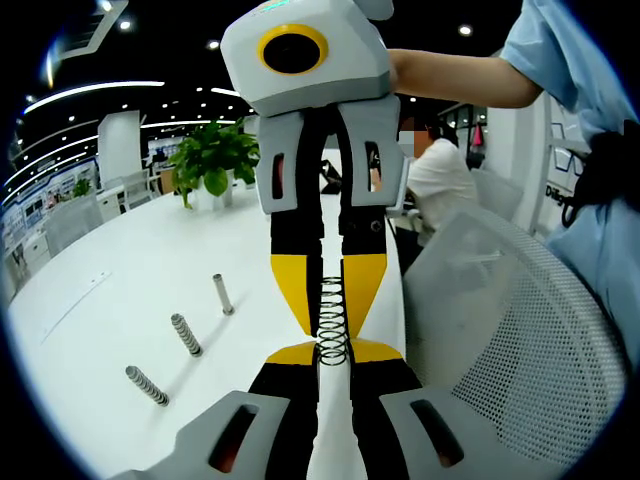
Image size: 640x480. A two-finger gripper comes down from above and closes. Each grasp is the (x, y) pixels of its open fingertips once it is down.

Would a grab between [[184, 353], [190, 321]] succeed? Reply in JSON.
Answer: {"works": true}

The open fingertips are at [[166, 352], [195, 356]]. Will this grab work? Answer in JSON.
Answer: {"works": false, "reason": "misses"}

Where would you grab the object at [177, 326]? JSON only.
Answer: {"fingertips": [[179, 351], [194, 322]]}

